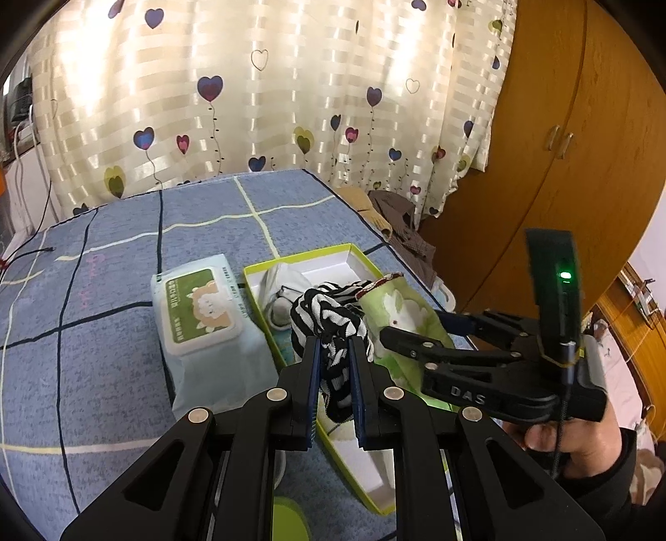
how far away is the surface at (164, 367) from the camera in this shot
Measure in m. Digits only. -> 0.205
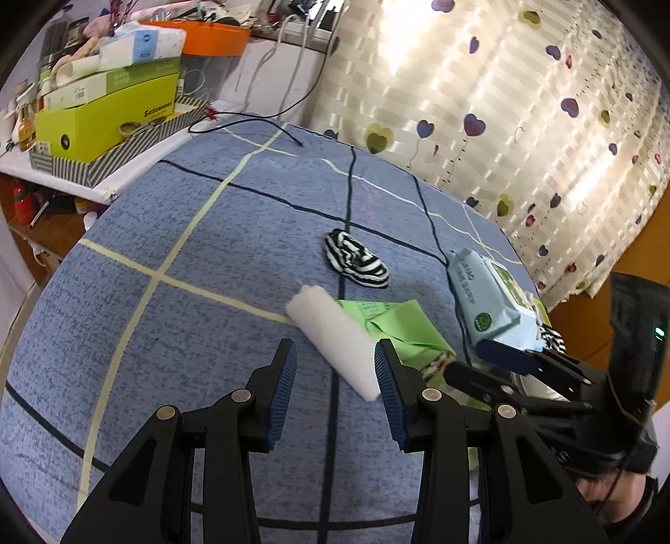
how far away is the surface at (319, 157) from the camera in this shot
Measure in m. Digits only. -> 0.427
